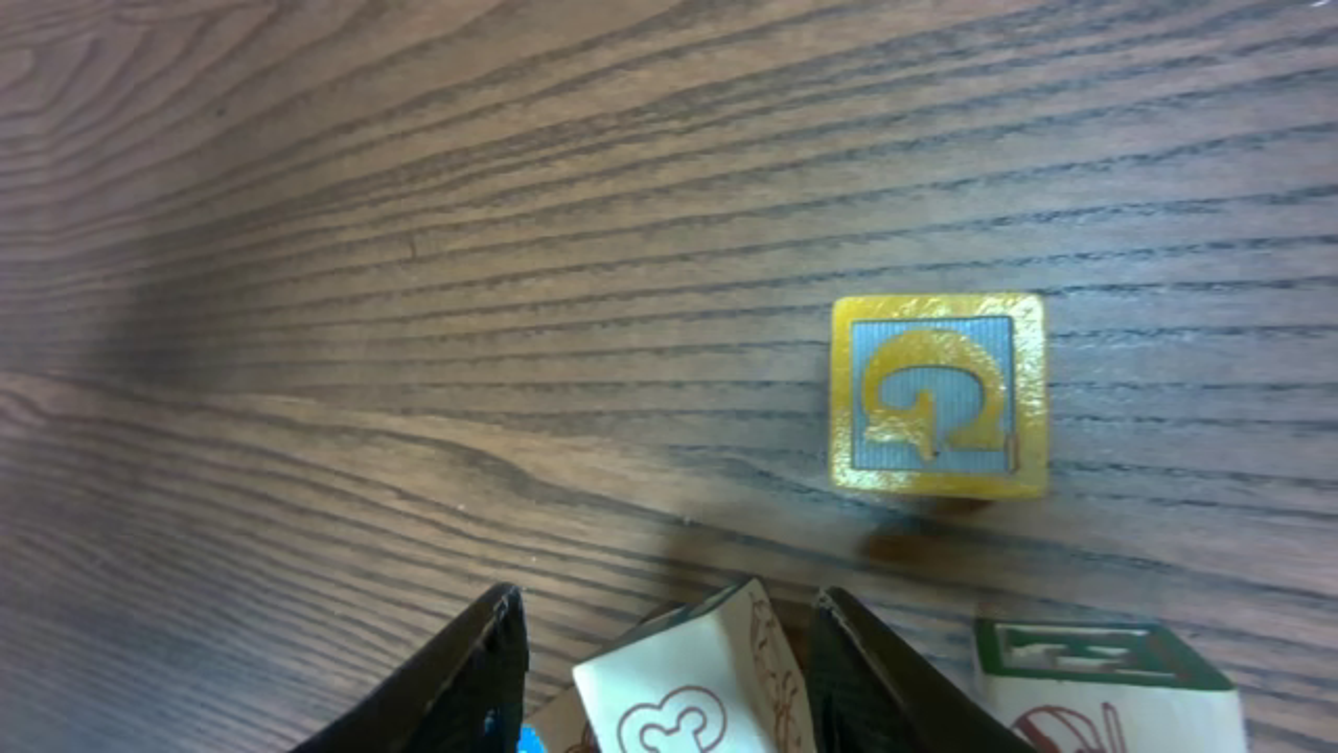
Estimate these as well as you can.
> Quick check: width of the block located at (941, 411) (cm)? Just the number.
2.9
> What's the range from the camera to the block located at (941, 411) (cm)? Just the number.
9.7
